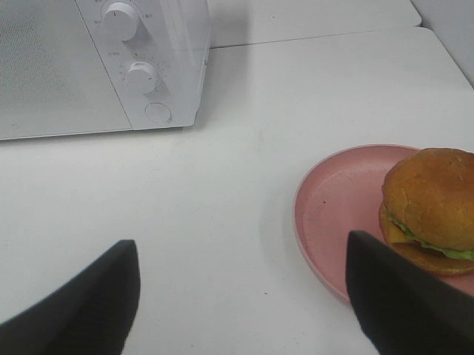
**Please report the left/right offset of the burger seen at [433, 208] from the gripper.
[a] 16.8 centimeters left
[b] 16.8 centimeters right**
[b] 16.8 centimeters right

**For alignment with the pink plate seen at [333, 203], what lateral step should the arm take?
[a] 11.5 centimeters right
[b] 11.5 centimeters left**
[a] 11.5 centimeters right

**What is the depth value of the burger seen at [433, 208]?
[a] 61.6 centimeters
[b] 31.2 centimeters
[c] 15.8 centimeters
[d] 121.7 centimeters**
[b] 31.2 centimeters

